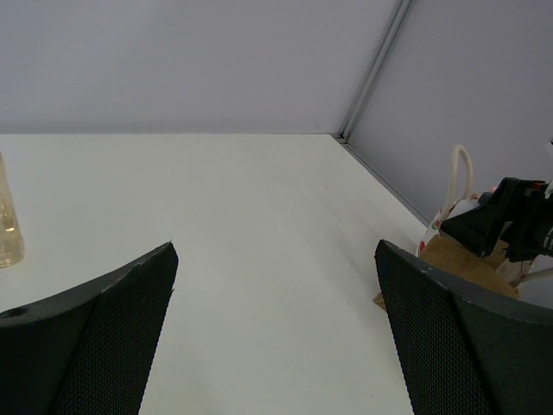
### Tell me the along-axis distance from the gripper's tips to the bottle at <12, 248>. Give it in centimetres.
14.0 cm

### Relative to the gripper, how far over to the left or right is the bottle at <12, 248> (centimetres)?
31.9 cm to the left

